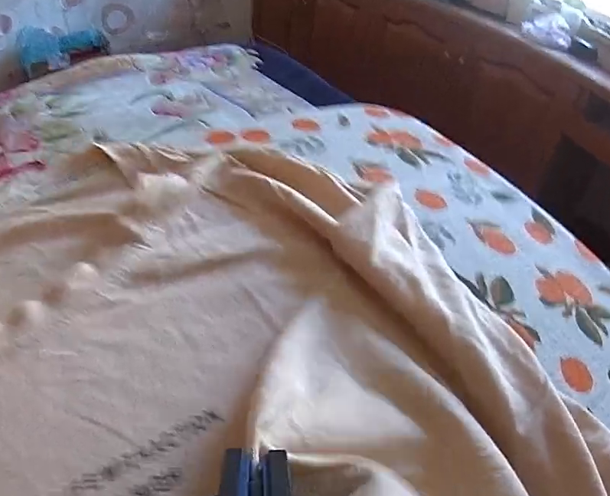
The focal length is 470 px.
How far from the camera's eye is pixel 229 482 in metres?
0.094

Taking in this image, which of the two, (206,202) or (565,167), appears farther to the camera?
(565,167)

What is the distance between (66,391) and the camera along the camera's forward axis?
0.149m

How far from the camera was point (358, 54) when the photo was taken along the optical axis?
1.629 metres

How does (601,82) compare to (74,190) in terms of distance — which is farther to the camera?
(601,82)

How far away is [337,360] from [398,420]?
3.3cm

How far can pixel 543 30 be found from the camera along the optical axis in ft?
3.838

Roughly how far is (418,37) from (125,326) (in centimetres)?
151.1

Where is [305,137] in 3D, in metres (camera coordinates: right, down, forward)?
(0.002, -0.076, 0.321)

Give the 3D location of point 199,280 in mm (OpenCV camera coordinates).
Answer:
(-45, 14, 200)

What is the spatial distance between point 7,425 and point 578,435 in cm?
21.3

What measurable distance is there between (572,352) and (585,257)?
0.093m

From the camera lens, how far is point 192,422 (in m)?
0.149

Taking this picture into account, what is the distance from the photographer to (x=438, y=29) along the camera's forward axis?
1357mm

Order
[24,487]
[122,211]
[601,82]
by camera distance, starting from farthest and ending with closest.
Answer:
[601,82]
[122,211]
[24,487]

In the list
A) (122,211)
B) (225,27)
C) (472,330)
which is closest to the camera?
(472,330)

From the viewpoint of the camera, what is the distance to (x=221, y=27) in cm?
192.5

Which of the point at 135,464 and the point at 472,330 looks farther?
the point at 472,330

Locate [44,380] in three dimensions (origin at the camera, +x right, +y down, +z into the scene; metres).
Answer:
(-0.096, 0.045, 0.150)

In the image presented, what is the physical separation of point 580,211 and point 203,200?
5.152ft

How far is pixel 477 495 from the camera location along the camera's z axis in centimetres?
13.2

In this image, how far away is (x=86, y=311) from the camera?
178 millimetres

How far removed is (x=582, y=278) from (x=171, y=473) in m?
0.249
